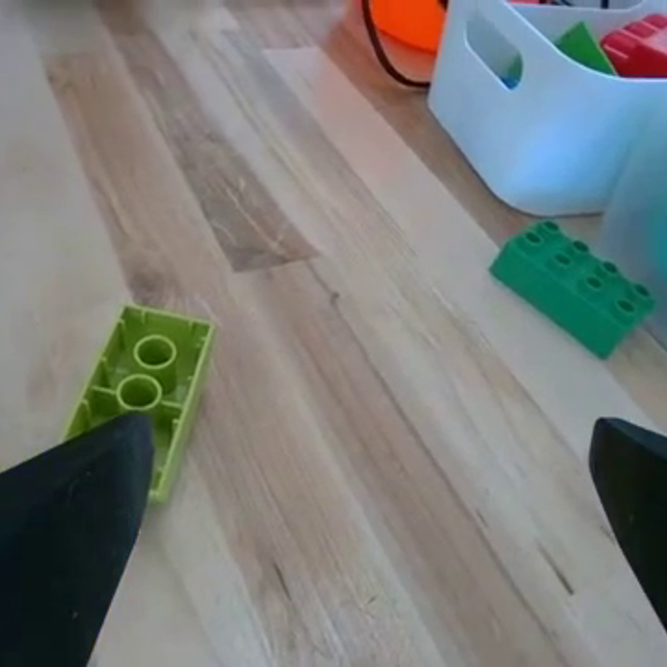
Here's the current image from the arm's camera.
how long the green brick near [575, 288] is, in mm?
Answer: 62
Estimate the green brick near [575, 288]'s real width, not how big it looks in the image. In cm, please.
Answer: 3.4
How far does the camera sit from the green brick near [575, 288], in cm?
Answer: 25.8
